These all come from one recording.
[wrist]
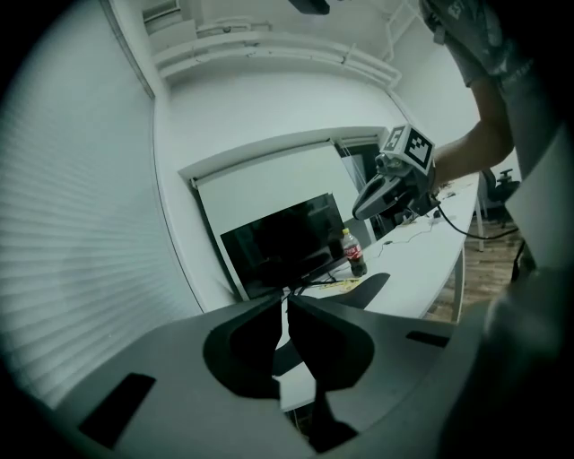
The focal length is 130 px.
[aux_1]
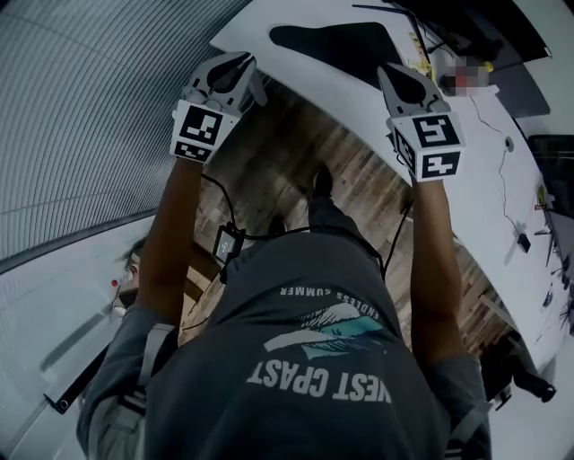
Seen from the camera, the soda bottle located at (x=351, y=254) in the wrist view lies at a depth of 62.0cm.
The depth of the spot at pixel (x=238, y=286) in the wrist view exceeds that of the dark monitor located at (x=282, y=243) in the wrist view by 23.0cm.
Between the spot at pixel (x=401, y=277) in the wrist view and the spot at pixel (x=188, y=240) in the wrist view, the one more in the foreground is the spot at pixel (x=401, y=277) in the wrist view.
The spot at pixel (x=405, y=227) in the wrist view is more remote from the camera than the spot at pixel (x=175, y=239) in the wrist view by 36.9cm.
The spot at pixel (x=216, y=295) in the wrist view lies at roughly 66.3cm from the camera.
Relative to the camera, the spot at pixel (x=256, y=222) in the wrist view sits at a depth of 64.2cm.
